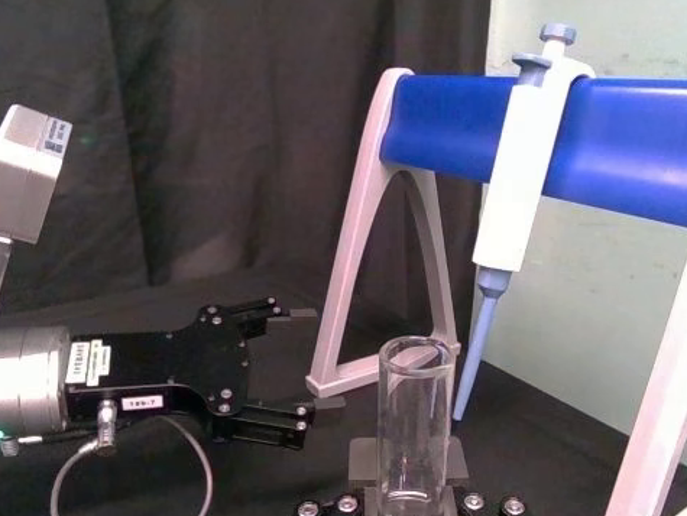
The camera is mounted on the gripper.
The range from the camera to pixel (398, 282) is 0.974 metres.
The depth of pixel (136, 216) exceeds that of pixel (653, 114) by 0.428 metres.
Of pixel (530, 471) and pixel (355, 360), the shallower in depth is pixel (530, 471).
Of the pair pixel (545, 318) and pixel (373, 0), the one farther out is pixel (545, 318).
